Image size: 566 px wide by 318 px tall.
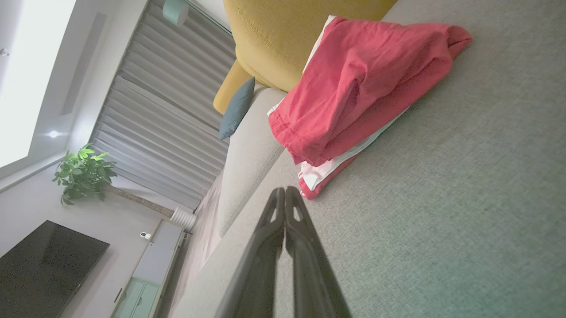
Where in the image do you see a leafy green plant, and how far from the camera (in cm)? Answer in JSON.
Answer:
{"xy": [83, 174], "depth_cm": 284.8}

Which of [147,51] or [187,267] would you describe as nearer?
[187,267]

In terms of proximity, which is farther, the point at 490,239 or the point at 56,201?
the point at 56,201

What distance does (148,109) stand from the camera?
3.554 metres

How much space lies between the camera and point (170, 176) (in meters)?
3.962

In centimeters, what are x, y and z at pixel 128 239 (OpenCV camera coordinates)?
(-209.9, 109.2, 284.4)

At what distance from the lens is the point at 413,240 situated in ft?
0.475

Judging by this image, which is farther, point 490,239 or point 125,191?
point 125,191

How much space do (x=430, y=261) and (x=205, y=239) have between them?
8.331ft

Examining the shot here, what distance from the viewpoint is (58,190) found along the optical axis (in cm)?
282.2

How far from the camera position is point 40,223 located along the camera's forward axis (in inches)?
91.96

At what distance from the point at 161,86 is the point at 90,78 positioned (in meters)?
0.993

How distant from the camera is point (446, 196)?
143mm

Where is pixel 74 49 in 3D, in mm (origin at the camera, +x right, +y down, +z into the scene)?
(-2633, -1389, 2741)

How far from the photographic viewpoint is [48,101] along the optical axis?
8.982 feet

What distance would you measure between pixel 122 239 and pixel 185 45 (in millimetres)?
2918

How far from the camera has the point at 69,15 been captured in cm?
238.9

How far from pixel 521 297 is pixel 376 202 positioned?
0.336ft
